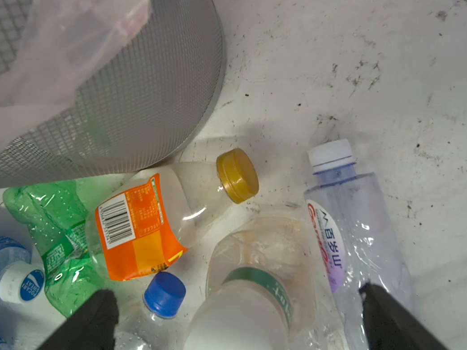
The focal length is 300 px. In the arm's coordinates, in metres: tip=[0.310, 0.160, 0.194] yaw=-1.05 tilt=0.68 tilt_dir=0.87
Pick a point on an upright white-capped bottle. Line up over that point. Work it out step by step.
Upright white-capped bottle: pixel (236, 345)
Going straight down, the gripper lands at: (286, 226)
Offset right in the image ≈ -0.003 m
Offset up in the image ≈ -0.019 m
Image right, in the arm's axes = (cos(yaw), sin(yaw)) = (cos(-1.05), sin(-1.05)) = (0.498, -0.867)
Image up, in the arm's axes = (-sin(yaw), cos(yaw)) = (0.867, 0.498)
Move = offset right · image right + offset up · image up = -0.003 · (0.498, -0.867) + (-0.019) · (0.867, 0.498) = (-0.018, -0.007) m
Target = tip + move = (0.310, 0.160) + (-0.018, -0.007) = (0.292, 0.153) m
Distance to move = √((-0.018)² + (-0.007)²) = 0.019 m
Lined up to begin with (within 0.02 m)? 0.019 < 0.02, so yes
